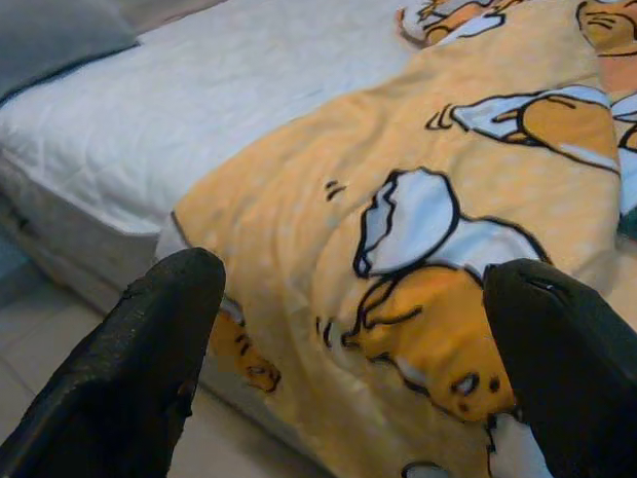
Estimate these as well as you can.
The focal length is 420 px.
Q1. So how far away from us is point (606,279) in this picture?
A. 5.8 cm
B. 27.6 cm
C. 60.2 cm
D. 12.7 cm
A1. B. 27.6 cm

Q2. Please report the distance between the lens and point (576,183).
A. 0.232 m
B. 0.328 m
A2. B. 0.328 m

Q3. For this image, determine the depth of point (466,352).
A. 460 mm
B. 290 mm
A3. B. 290 mm

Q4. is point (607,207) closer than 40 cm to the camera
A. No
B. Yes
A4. B. Yes

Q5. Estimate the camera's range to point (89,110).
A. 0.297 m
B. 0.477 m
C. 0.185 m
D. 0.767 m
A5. D. 0.767 m

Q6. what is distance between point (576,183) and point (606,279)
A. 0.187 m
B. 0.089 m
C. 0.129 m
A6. B. 0.089 m

